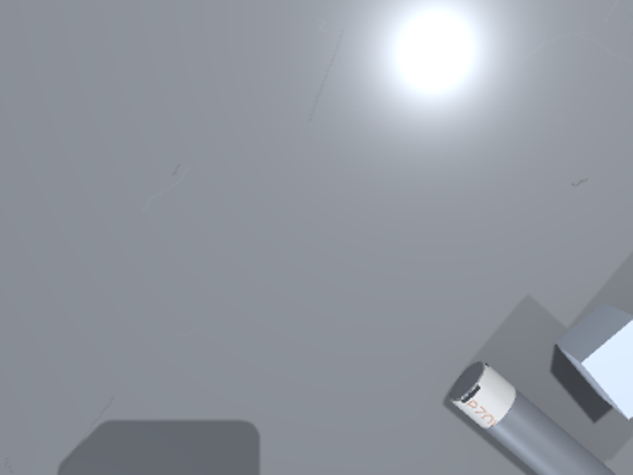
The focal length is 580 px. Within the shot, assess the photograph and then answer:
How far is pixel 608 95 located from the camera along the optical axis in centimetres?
19.9

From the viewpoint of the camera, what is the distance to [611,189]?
202 mm

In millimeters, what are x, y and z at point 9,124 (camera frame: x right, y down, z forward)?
(-105, -39, 214)

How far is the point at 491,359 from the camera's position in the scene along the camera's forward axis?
21.0cm

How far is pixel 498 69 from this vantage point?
0.201m

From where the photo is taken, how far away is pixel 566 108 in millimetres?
201

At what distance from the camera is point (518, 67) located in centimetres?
20.1

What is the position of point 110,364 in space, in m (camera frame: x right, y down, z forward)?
(-0.073, 0.046, 0.219)

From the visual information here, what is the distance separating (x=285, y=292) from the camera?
0.213 metres

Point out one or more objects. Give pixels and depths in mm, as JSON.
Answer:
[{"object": "block", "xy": [618, 359], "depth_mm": 182}, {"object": "battery", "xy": [530, 432], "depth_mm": 193}]

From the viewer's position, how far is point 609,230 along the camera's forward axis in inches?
8.00
